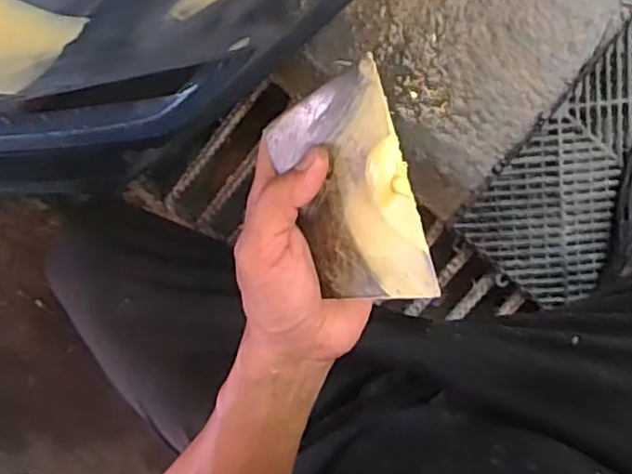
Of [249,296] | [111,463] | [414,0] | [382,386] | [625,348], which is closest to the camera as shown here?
[249,296]

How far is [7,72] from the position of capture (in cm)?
27.5

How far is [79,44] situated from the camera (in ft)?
0.910

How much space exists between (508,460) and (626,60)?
1.897ft

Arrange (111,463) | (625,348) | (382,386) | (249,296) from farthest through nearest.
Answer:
(111,463), (382,386), (625,348), (249,296)

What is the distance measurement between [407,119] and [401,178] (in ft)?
1.787

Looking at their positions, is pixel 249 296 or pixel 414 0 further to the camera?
pixel 414 0

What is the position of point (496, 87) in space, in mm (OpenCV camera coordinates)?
(227, -188, 828)

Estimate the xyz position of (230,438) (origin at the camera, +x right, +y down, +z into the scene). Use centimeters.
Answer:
(-5.5, 13.0, 42.3)

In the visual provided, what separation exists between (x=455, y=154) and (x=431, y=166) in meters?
0.035

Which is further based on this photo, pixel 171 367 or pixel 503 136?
pixel 503 136

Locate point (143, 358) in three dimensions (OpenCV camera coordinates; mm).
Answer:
(-167, 117, 633)

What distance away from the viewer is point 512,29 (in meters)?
0.816

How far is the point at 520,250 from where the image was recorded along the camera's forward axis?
0.850 m

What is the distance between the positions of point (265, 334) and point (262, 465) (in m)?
0.118

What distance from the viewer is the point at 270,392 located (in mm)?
403

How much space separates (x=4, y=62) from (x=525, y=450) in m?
0.411

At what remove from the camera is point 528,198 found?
842 mm

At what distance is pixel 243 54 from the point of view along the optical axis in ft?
1.708

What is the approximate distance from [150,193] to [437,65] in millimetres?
412

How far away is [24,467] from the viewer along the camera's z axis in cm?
95.2

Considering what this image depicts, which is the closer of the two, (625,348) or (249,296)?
(249,296)

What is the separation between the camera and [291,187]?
345 millimetres
